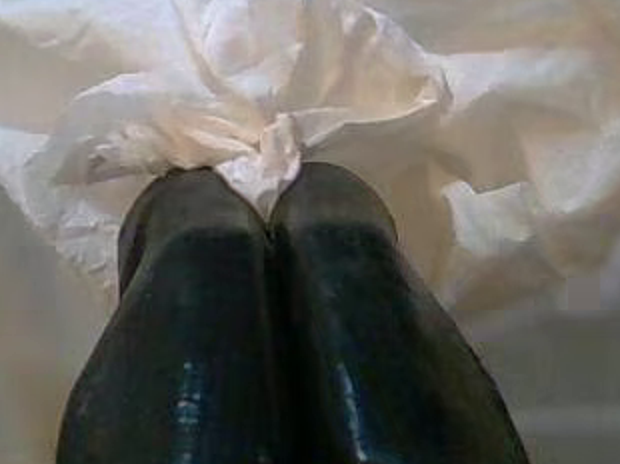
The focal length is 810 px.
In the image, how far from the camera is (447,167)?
0.118m

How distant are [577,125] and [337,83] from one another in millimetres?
36

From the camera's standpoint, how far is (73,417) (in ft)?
0.210

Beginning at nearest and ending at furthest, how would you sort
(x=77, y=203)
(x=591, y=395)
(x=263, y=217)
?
(x=263, y=217)
(x=77, y=203)
(x=591, y=395)

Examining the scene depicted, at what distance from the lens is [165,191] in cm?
8.8

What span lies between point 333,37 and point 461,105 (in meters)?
0.022

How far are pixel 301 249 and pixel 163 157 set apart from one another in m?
0.035

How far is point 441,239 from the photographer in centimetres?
12.1

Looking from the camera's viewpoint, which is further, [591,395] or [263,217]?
[591,395]

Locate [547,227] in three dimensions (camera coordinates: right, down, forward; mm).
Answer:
(32, -1, 114)

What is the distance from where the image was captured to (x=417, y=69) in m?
0.111

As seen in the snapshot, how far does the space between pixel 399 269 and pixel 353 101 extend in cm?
4.3

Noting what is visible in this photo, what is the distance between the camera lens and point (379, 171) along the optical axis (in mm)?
112

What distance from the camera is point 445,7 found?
128mm

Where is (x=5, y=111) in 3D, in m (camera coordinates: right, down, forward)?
(-0.049, -0.019, 0.124)

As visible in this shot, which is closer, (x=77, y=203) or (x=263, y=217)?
(x=263, y=217)

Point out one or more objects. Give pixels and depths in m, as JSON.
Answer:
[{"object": "crumpled white tissue", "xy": [289, 99], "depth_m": 0.103}]

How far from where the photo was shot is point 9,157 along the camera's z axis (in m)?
0.121
